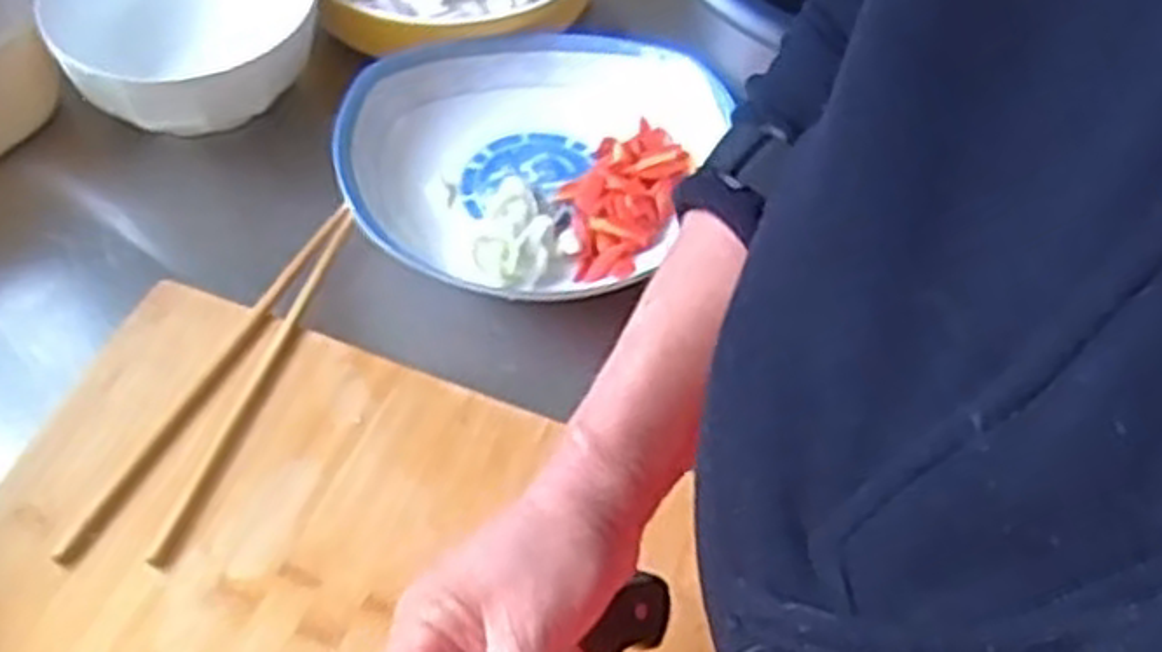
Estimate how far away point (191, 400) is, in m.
0.56
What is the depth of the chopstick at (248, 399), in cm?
56.7
